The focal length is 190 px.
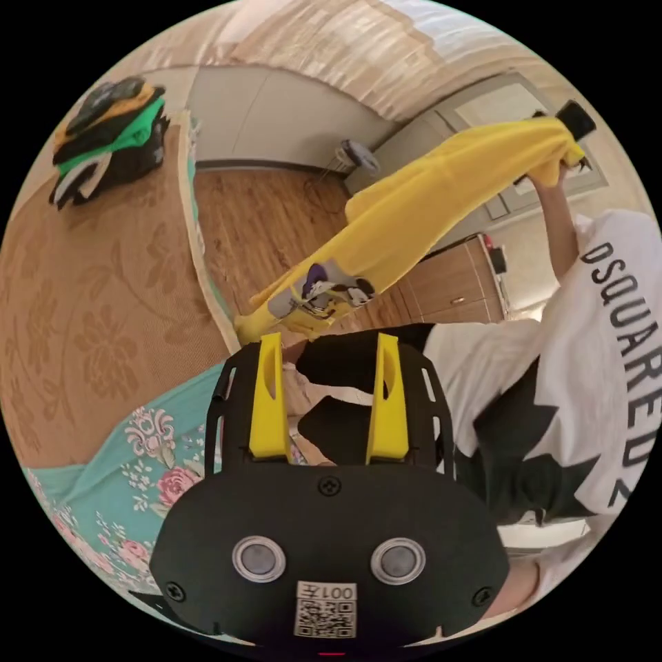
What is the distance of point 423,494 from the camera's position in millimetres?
43

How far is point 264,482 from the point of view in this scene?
4.6 centimetres

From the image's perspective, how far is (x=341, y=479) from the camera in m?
0.048

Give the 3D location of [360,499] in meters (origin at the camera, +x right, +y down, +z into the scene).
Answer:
(0.007, 0.046, 0.043)

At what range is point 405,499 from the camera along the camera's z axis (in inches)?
1.66

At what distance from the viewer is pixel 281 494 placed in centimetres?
4.3

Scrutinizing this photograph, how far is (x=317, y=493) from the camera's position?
4.4cm

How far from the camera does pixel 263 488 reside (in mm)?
44

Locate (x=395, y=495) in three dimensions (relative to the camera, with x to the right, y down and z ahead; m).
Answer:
(0.017, 0.046, 0.043)

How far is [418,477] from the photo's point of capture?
0.047 m

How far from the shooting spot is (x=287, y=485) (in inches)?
1.80

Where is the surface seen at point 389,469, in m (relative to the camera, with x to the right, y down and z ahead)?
(0.017, 0.041, 0.050)
